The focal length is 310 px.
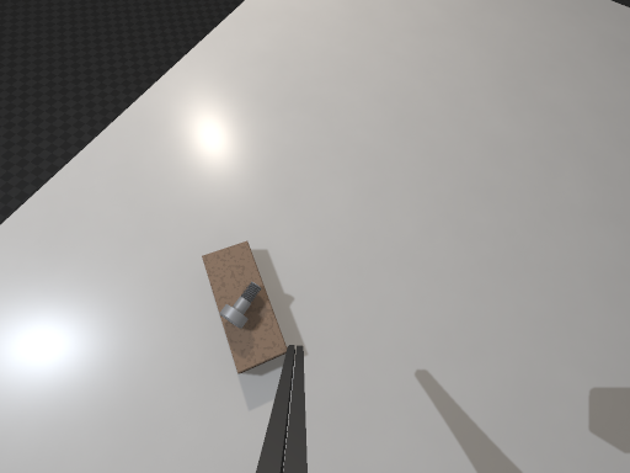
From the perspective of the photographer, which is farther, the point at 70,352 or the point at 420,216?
the point at 420,216

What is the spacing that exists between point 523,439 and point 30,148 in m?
1.382

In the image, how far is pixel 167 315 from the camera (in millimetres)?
245

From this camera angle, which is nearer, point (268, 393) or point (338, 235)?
point (268, 393)

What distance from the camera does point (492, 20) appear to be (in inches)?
17.67

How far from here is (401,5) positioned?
0.439 meters

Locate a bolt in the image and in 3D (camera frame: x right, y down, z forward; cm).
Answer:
(240,306), at (-5.2, 4.9, 22.0)

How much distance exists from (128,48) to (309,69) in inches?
48.35

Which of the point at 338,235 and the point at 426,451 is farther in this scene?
the point at 338,235

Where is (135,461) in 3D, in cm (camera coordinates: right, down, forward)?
(-11.9, 14.9, 20.7)

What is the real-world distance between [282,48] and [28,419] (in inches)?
16.44

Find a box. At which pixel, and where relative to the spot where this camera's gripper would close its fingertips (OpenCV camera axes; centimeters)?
(261, 320), offset (-3.1, 1.4, 9.6)

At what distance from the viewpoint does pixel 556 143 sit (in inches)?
14.38

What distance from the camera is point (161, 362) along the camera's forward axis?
0.232m

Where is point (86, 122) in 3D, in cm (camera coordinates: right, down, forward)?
(-77.4, -38.6, 106.0)

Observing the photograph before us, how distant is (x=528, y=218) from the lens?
0.319 m

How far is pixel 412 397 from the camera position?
0.241 m

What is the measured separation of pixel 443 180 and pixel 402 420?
0.746 feet

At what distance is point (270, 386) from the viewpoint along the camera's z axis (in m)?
0.233
